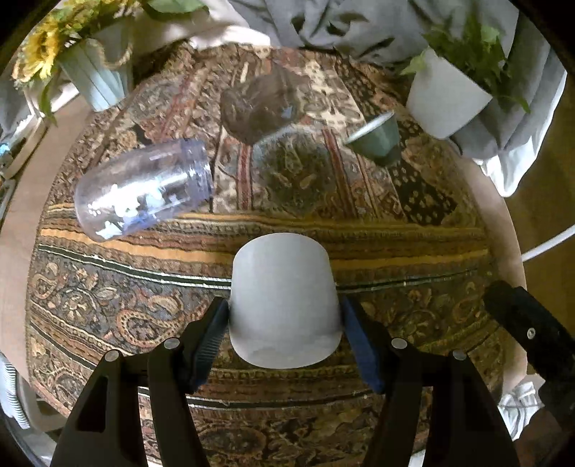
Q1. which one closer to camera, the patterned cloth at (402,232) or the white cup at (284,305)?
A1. The white cup is closer.

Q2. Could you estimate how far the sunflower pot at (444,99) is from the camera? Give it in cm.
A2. 22.9 cm.

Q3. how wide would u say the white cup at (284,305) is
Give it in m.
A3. Looks like 0.056 m.

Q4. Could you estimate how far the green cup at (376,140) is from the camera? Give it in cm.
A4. Maybe 20.5 cm.

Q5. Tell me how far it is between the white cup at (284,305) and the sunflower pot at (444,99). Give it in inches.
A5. It's about 15.4 in.

